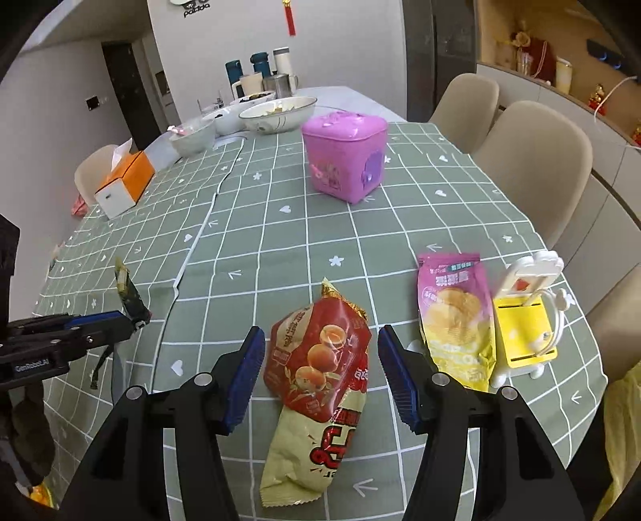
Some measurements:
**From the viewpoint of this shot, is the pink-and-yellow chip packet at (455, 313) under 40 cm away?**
yes

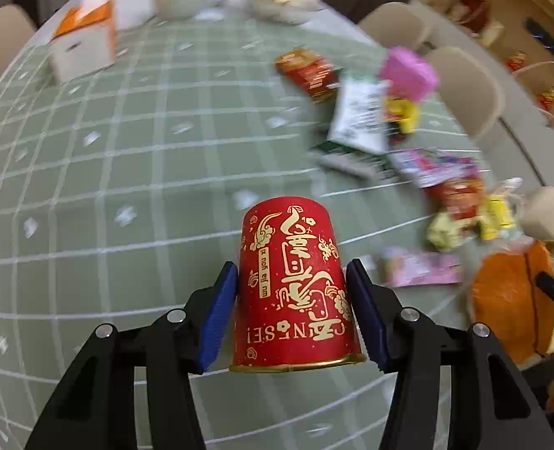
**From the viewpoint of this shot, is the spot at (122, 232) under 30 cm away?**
yes

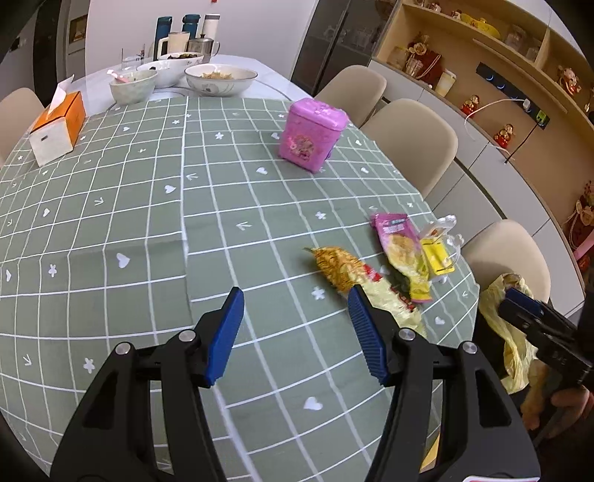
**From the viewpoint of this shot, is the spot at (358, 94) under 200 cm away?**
yes

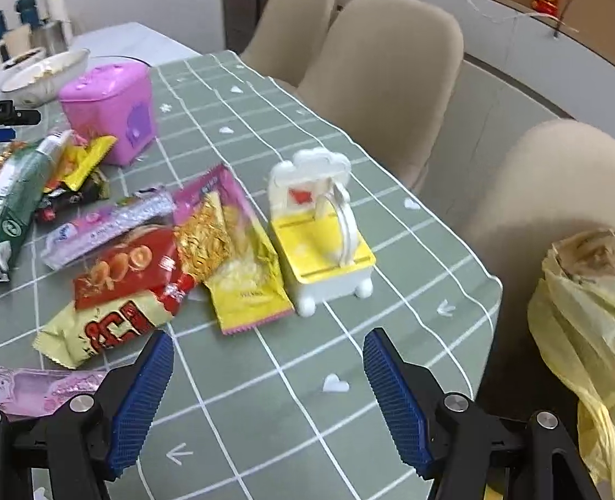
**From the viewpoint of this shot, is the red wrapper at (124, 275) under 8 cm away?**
no

